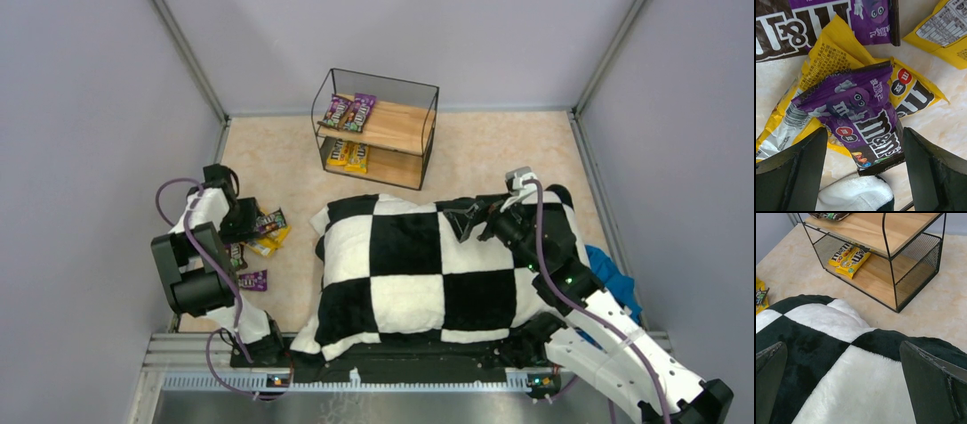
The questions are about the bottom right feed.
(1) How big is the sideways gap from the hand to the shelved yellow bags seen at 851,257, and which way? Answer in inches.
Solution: right by 0.5 in
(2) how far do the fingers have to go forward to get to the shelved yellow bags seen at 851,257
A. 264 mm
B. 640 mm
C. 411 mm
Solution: C
